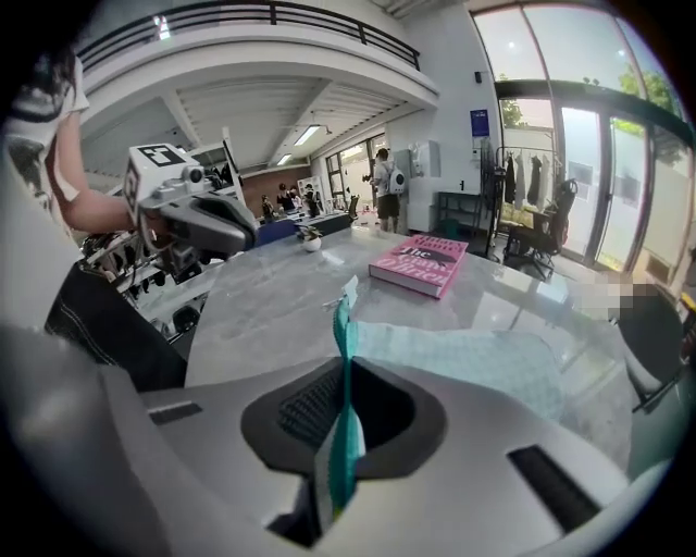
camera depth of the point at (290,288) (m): 0.37
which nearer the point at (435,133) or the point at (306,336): point at (306,336)
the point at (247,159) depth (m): 3.75
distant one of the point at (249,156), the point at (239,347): point at (249,156)
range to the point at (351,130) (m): 3.52
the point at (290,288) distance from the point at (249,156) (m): 5.34
